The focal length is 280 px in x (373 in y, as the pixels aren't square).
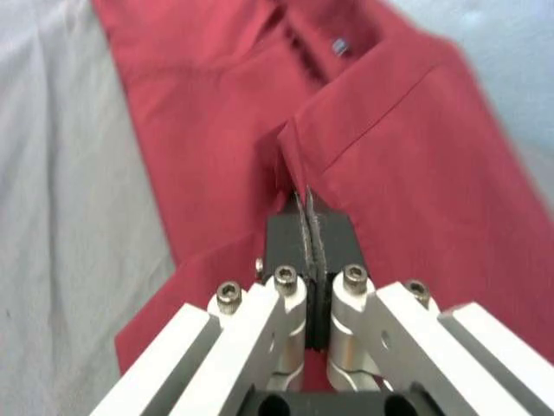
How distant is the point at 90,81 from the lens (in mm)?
231

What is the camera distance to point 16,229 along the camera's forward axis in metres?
0.172

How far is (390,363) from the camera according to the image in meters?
0.076

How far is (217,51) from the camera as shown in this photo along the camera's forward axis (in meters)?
0.227

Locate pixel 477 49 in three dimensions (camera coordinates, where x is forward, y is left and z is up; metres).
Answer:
(0.326, -0.238, 0.141)

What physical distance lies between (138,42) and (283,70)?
120 millimetres

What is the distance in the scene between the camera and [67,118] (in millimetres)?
215

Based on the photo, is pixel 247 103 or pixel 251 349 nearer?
pixel 251 349

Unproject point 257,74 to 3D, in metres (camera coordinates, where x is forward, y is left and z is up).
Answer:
(0.221, 0.013, 0.080)

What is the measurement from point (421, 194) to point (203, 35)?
191mm

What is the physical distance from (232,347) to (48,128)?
0.747ft

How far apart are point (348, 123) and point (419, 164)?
0.163ft

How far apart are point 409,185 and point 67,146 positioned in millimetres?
239

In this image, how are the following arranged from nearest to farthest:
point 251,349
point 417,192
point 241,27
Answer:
point 251,349 → point 417,192 → point 241,27

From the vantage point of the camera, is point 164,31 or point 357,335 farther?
point 164,31

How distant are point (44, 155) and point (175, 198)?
108 millimetres

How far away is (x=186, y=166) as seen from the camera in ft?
0.600

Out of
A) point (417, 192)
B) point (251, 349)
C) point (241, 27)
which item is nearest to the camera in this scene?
point (251, 349)

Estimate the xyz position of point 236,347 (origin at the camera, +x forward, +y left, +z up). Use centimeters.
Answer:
(6.6, 0.9, -2.4)

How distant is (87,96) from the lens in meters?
0.225

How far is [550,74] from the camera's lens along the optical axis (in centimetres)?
30.1

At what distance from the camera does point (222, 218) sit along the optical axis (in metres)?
0.169
